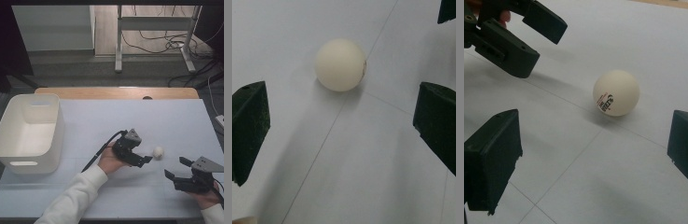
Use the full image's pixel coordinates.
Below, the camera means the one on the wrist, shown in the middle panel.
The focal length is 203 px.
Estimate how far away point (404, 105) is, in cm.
17.7
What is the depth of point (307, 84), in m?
0.171
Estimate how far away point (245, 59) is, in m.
0.174
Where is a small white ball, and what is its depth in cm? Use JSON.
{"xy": [339, 65], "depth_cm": 14.2}
